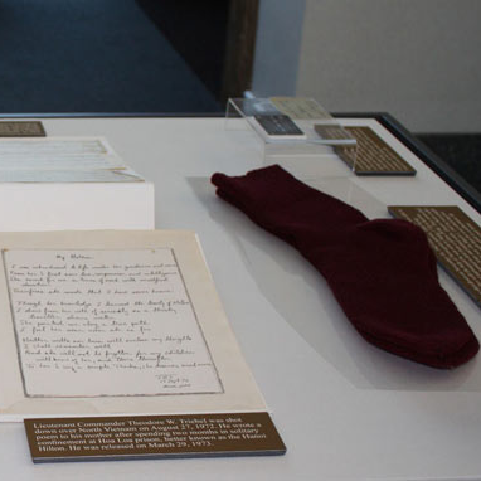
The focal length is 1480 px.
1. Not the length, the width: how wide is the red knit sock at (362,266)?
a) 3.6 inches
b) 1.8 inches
a) 3.6 inches
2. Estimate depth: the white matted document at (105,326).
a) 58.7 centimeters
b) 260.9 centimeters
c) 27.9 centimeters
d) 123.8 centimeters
d) 123.8 centimeters
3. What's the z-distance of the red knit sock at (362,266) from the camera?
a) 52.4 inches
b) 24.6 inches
a) 52.4 inches
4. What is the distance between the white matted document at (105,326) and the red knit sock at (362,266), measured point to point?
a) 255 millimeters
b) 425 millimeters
a) 255 millimeters
